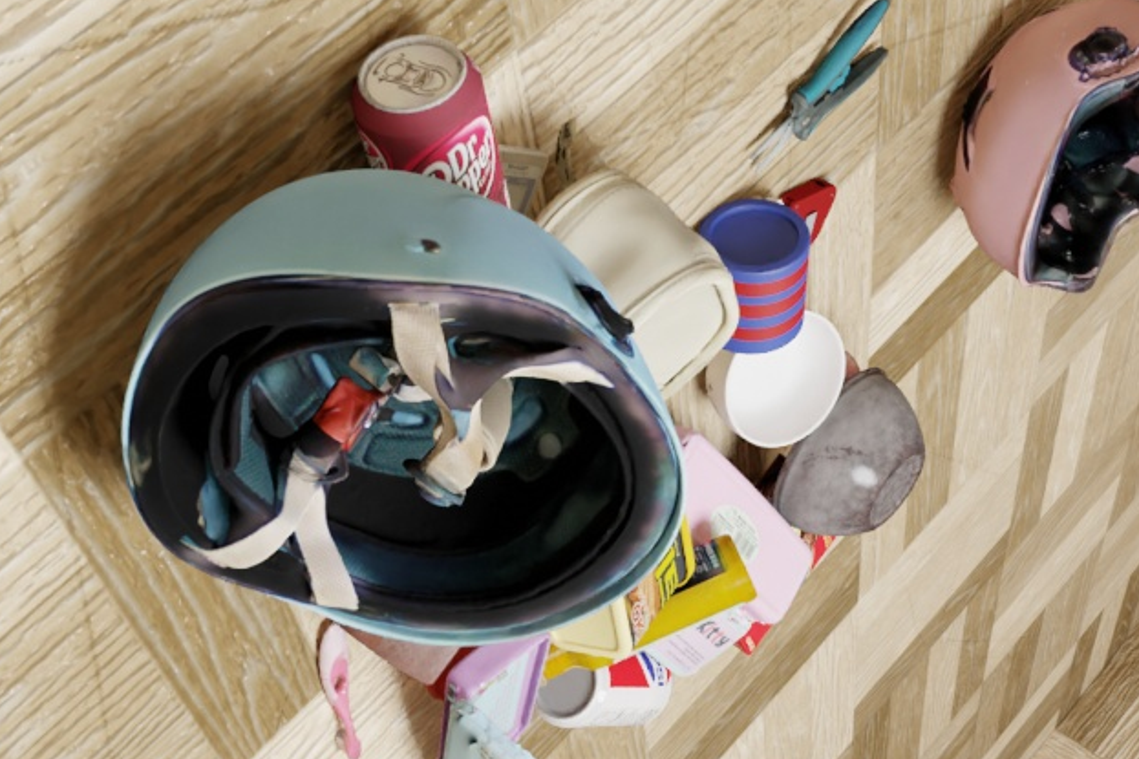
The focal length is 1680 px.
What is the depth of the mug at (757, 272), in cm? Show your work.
Opposite edges: (753, 197), (753, 353)
Physical size ≈ 10.7 cm
Size in the image = 353 - 197 = 156 px
Depth = focal length * physical size / size in the image = 1680 * 10.7 / 156 = 115.2 cm
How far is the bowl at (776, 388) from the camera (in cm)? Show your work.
Opposite edges: (721, 416), (846, 353)
Physical size ≈ 10.4 cm
Size in the image = sqrt((846 - 721)^2 + (416 - 353)^2) = 140 px
Depth = focal length * physical size / size in the image = 1680 * 10.4 / 140 = 124.8 cm
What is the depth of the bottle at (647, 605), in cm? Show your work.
Opposite edges: (544, 671), (749, 573)
Physical size ≈ 16.5 cm
Size in the image = sqrt((749 - 544)^2 + (671 - 573)^2) = 227 px
Depth = focal length * physical size / size in the image = 1680 * 16.5 / 227 = 122.1 cm
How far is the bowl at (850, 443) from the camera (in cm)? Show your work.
Opposite edges: (903, 393), (791, 525)
Physical size ≈ 13.6 cm
Size in the image = sqrt((903 - 791)^2 + (525 - 393)^2) = 173 px
Depth = focal length * physical size / size in the image = 1680 * 13.6 / 173 = 132.1 cm
